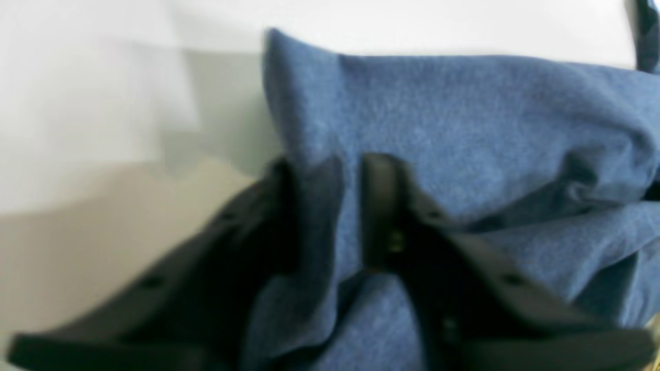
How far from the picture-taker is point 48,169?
0.091 m

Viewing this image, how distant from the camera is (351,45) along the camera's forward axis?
13.1 cm

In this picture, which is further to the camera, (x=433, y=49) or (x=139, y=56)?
(x=433, y=49)

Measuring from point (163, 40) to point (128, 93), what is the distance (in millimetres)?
23

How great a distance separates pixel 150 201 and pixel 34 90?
4.9 centimetres

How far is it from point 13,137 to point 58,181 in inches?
0.72

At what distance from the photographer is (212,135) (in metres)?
0.109

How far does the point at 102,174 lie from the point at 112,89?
0.030 metres

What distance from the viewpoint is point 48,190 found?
9.1 cm

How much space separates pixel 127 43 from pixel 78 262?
78 millimetres

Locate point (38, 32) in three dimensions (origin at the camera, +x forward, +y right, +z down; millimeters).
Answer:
(89, -97, -51)

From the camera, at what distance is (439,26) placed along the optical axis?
151 millimetres

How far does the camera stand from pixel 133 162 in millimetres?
99

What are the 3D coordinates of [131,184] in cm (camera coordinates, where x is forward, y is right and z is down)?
(9.9, -7.3, -0.1)

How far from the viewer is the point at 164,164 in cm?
10.3

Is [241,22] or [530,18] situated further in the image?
[530,18]

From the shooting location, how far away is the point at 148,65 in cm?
10.0

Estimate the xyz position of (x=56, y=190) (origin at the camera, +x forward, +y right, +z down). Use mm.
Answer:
(92, -93, 1)

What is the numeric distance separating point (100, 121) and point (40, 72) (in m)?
0.022

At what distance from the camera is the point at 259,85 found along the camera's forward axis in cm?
11.5
